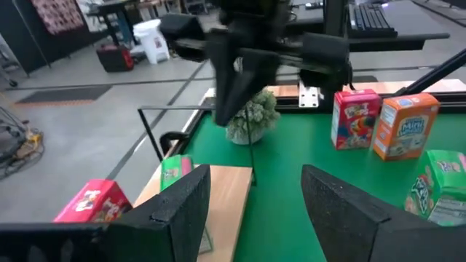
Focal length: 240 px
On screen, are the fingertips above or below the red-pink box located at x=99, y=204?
Above.

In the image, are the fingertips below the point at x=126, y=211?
No.

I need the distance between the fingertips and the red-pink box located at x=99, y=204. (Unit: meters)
0.245 m.

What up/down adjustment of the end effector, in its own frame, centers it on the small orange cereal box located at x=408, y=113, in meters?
0.051 m down.

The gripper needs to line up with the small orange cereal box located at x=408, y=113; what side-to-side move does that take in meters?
0.290 m to the right.

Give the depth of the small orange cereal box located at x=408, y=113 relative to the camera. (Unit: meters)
0.405 m.

